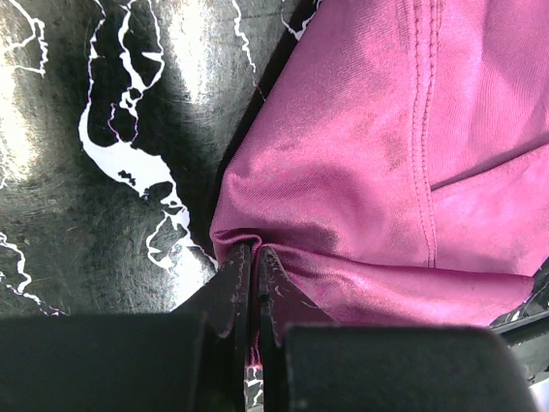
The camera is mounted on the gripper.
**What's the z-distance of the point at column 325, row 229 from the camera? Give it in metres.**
around 0.149 metres

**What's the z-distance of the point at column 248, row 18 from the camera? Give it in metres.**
around 0.107 metres

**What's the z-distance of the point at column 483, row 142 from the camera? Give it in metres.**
around 0.177 metres

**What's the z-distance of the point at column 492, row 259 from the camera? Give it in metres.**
around 0.228 metres

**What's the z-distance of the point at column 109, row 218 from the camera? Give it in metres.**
around 0.125 metres

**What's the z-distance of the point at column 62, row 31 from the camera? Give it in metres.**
around 0.091 metres

